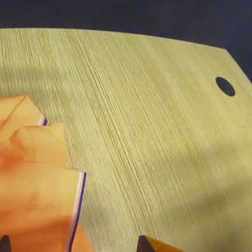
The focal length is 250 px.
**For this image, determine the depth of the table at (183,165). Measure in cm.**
32.9 centimeters.

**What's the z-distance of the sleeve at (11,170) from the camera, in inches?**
9.0 inches.

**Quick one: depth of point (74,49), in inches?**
14.6 inches.

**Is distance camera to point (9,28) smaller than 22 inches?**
Yes.

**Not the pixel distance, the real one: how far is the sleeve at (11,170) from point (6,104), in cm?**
9.3 centimeters.

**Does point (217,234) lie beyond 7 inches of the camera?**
Yes.

